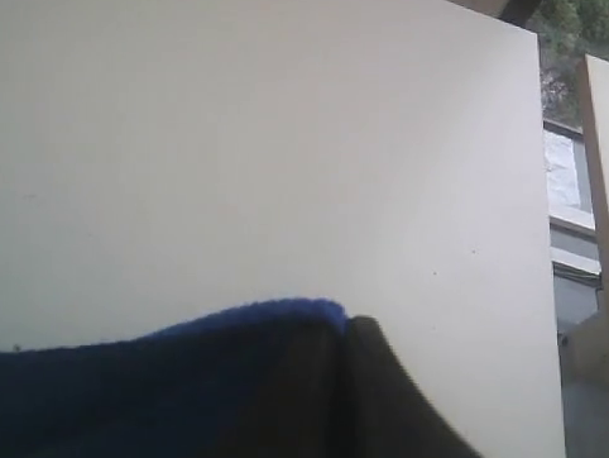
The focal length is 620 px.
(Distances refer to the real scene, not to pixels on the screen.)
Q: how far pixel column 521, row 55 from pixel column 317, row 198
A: 36.0 cm or so.
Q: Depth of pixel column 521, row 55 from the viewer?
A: Depth: 72.6 cm.
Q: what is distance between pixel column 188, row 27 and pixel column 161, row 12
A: It's about 3.0 cm.
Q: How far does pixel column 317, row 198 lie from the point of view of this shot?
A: 53.6 cm from the camera.
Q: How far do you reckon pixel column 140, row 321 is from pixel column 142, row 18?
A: It comes to 30.5 cm.
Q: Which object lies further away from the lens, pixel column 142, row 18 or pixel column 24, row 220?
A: Pixel column 142, row 18, by depth.
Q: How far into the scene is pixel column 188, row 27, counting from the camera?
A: It's roughly 60.2 cm from the lens.
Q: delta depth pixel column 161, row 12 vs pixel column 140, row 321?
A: Depth difference is 16.1 cm.
